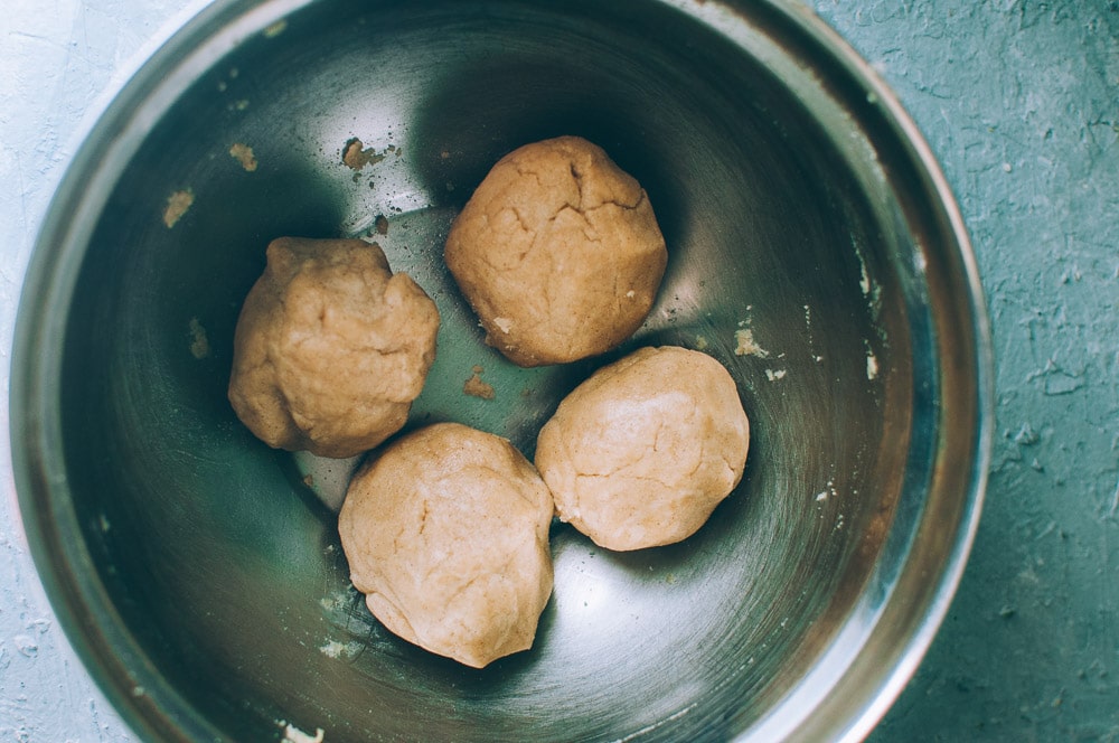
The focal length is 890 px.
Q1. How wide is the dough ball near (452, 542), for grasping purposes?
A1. About 6.1 cm.

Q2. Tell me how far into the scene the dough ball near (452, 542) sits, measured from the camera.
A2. About 24.9 cm.

